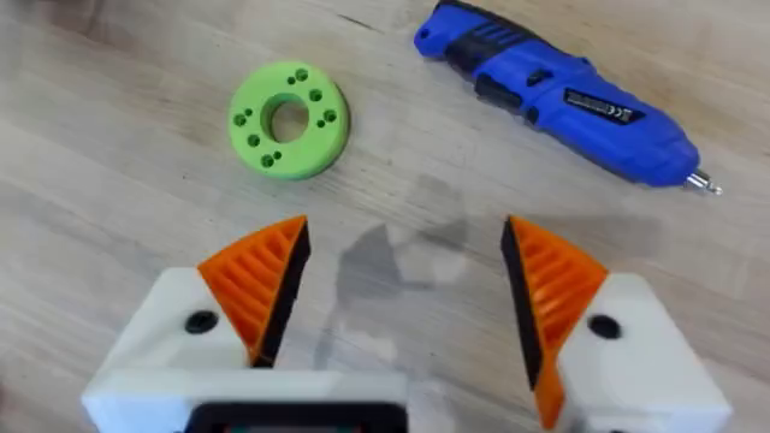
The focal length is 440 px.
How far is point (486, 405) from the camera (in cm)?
32.1
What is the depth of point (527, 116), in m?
0.290
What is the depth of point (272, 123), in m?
0.347
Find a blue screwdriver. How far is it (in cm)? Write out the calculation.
Location: (560, 93)
Opposite edges: (553, 137), (593, 67)
Apparent span = sqrt((593 - 553)**2 + (137 - 67)**2) = 81 px
Physical span ~ 4.9 cm
Depth = focal length * physical span / apparent span = 440 * 4.9 / 81 = 26.6 cm
